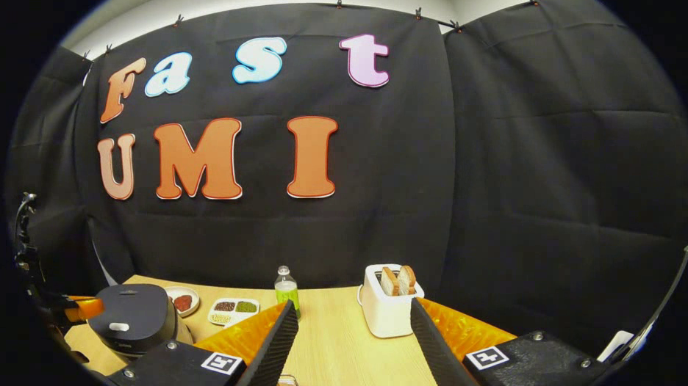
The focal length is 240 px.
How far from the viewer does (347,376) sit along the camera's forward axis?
1.226 feet

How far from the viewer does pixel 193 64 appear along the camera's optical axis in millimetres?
670

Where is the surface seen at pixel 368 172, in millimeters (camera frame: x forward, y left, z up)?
(855, -90, 87)

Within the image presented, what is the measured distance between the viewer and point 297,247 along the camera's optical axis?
85.0cm

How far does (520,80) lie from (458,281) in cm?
95.2

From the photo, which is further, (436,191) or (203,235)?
(436,191)

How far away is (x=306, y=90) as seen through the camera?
772mm

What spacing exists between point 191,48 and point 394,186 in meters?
1.097

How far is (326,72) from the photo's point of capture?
0.776 m

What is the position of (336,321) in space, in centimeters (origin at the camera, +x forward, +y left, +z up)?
(61.2, 2.5, -43.9)

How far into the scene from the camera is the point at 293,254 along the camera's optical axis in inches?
33.50

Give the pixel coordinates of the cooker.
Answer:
[134,318]

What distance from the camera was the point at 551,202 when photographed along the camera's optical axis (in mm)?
512

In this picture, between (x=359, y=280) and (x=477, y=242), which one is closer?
(x=477, y=242)

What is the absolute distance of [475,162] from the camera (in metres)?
0.827

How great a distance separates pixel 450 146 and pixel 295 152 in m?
0.626

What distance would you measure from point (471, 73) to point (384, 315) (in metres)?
1.085

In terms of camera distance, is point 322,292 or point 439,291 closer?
point 322,292
